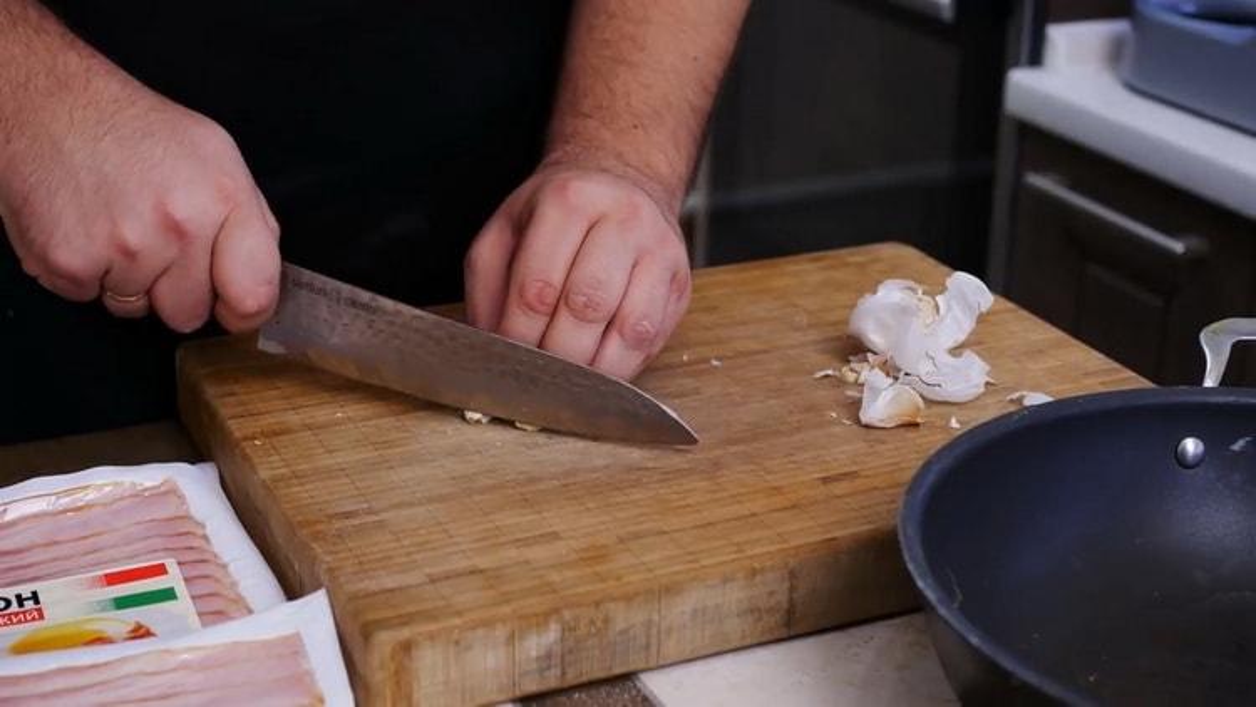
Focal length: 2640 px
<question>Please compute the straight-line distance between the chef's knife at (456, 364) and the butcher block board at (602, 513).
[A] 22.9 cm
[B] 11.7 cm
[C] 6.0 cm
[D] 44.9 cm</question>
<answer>B</answer>
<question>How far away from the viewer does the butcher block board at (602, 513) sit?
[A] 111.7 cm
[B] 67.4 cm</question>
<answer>A</answer>
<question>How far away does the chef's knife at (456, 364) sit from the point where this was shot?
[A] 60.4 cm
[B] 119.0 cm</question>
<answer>B</answer>
